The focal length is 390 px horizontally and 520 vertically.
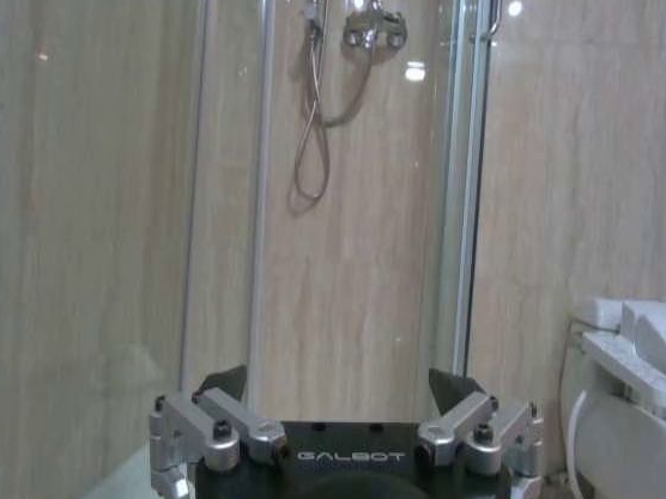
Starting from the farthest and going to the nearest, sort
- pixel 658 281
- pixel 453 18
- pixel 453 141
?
pixel 658 281, pixel 453 18, pixel 453 141

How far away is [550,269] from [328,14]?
37.93 inches

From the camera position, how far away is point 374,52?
52.03 inches

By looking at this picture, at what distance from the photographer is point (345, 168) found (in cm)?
131.4

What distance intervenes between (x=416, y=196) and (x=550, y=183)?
16.67 inches

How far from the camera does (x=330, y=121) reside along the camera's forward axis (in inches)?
52.17

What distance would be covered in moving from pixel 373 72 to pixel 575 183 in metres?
0.701

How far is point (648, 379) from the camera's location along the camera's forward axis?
82.1 centimetres

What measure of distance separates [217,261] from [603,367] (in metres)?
1.139

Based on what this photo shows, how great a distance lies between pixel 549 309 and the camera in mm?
1254

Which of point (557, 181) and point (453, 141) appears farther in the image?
point (557, 181)

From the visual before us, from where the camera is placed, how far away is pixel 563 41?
1283 millimetres

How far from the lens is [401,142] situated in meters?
1.301

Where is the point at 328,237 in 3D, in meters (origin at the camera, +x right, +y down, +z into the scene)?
(-0.015, -0.033, 1.309)

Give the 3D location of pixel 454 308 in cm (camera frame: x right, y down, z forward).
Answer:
(28.5, 10.1, 92.9)

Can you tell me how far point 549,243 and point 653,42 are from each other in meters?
0.568

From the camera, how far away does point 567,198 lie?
126.6 centimetres

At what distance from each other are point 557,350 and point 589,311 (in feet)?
0.511

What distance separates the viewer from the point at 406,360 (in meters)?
1.277

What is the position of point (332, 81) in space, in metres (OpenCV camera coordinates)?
(-0.003, -0.431, 1.330)

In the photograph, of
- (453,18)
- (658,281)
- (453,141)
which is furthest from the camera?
(658,281)

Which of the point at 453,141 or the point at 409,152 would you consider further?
the point at 409,152
